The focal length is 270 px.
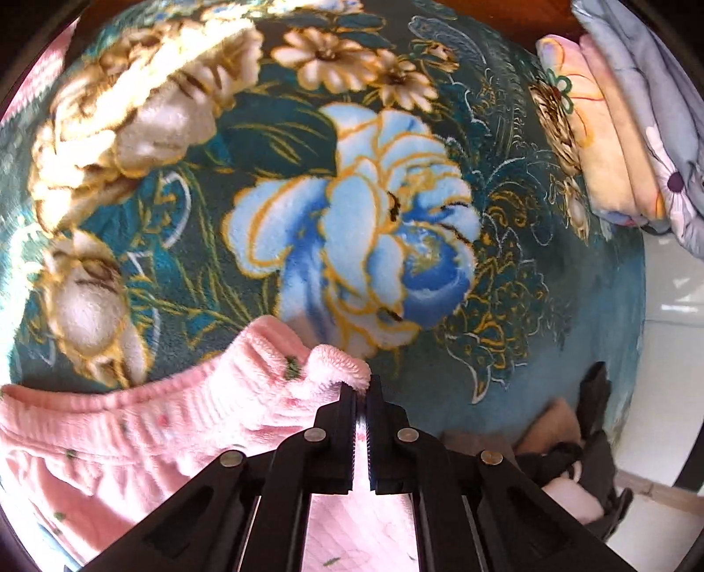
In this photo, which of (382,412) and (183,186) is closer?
(382,412)

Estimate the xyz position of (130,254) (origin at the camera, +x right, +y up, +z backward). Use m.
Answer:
(-0.141, 0.030, -0.126)

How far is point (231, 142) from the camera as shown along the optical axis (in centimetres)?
14.0

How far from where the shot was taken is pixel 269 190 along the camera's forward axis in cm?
15.3

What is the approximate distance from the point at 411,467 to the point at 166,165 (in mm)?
202

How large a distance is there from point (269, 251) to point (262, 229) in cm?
1.4

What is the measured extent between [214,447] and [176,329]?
7.5 centimetres

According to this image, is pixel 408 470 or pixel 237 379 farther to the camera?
pixel 237 379

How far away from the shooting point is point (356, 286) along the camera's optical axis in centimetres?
17.8

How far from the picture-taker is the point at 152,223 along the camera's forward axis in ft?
0.42

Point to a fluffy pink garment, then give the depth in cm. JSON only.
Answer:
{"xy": [176, 423], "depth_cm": 12.4}

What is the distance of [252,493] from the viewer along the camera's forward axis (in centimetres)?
5.8

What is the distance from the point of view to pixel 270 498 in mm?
47

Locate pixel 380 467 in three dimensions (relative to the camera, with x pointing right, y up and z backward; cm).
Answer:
(0.7, -4.5, -6.3)

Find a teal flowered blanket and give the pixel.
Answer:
[308, 110]

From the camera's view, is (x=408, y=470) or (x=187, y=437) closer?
(x=408, y=470)

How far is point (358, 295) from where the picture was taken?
179 millimetres

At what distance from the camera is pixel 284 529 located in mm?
39

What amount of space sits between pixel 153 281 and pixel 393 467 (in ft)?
0.53
